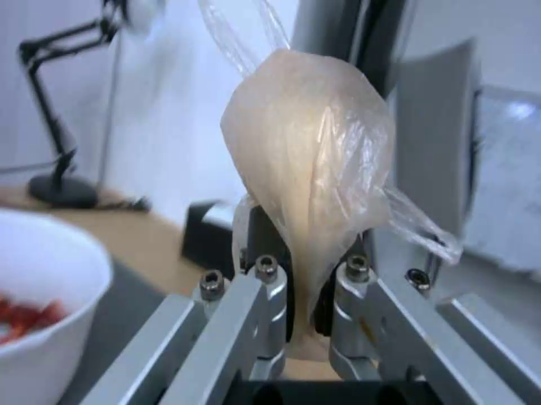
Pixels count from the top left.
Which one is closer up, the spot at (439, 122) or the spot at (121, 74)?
the spot at (121, 74)

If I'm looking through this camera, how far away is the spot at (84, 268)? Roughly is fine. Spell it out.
twelve inches

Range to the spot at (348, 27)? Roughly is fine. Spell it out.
twenty-seven inches

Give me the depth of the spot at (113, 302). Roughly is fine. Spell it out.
sixteen inches

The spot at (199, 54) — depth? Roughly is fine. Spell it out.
twenty-nine inches

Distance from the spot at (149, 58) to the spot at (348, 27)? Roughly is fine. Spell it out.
twenty-two inches

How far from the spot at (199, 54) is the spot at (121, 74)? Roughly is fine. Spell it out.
eleven inches

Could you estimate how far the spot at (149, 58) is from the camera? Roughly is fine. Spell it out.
thirty-one inches

